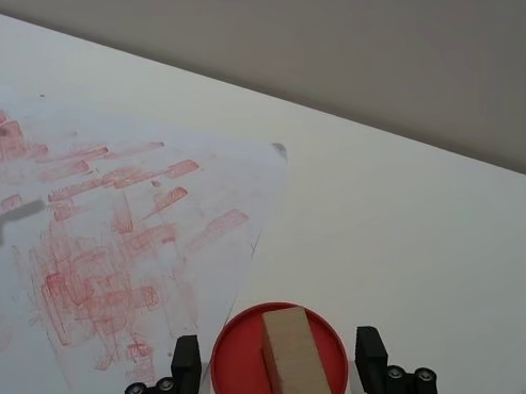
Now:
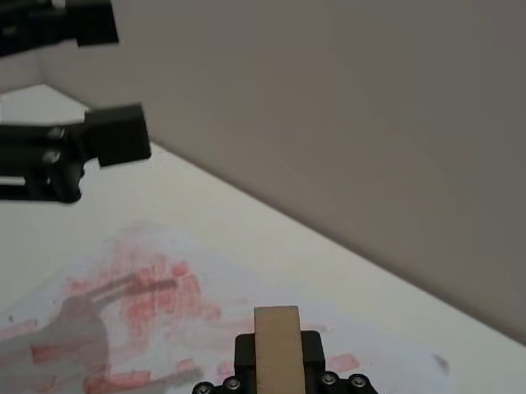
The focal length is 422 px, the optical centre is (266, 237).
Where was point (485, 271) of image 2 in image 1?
[309, 51]
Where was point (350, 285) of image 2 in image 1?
[187, 101]
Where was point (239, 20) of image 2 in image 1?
out of view
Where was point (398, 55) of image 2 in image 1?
out of view
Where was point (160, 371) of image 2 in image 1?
out of view
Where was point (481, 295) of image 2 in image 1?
[313, 81]
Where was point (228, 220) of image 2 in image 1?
[49, 64]
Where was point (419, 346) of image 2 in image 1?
[258, 140]
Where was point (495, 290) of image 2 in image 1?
[322, 70]
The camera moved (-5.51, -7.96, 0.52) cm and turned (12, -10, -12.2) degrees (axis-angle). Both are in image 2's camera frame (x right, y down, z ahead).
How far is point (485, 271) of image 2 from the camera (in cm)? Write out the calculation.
Same point in image 1: (309, 51)
Lens distortion: small
With the camera's turn undone = (309, 51) rotated by (-12, 10, 12.2) degrees = (409, 164)
Shift in y = 164 − 271 = -107 px
Pixels from centre = 164 − 237 = -73 px
Depth = (focal length × move down − pixels from centre × move ahead) ÷ shift = (422 × (-7.96) − (-73) × 0.52) ÷ (-107) = (-3359.12 − (-37.96)) ÷ (-107) = -3321.16 ÷ (-107) = 31.0 cm
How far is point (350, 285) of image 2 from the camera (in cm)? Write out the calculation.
Same point in image 1: (187, 101)
Lens distortion: small
With the camera's turn undone = (187, 101) rotated by (-12, 10, 12.2) degrees = (283, 189)
Shift in y = 189 − 285 = -96 px
Pixels from centre = 189 − 237 = -48 px
Depth = (focal length × move down − pixels from centre × move ahead) ÷ shift = (422 × (-7.96) − (-48) × 0.52) ÷ (-96) = (-3359.12 − (-24.96)) ÷ (-96) = -3334.16 ÷ (-96) = 34.7 cm
